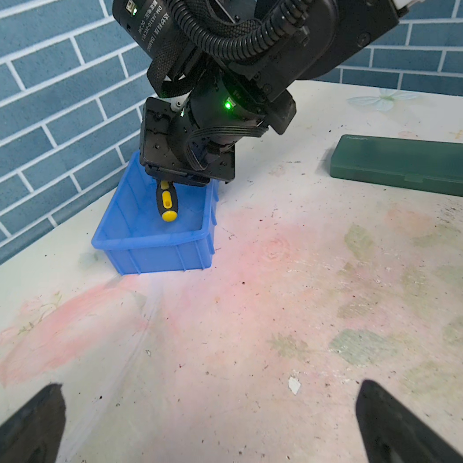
Input: What lateral offset separates the handle butt at [166, 202] from the gripper's fingertips in m?
Output: 0.051 meters left.
Input: What advance is still needed to bring the fingertips level with the handle butt at [166, 202] in m?
Output: ~0.238 meters.
